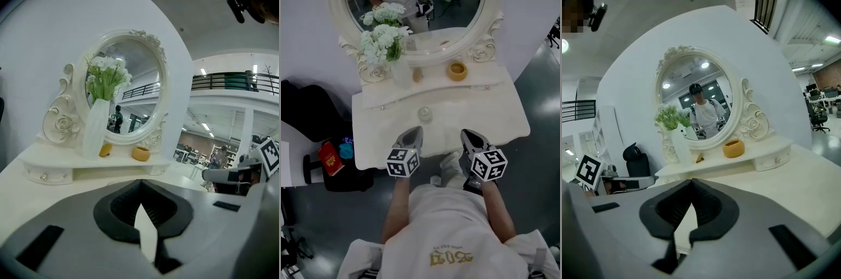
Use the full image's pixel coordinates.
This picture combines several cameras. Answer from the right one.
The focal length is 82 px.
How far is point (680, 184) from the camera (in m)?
0.093
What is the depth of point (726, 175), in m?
0.367
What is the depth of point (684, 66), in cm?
44.1
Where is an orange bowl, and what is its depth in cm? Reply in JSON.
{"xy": [732, 148], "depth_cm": 32.2}
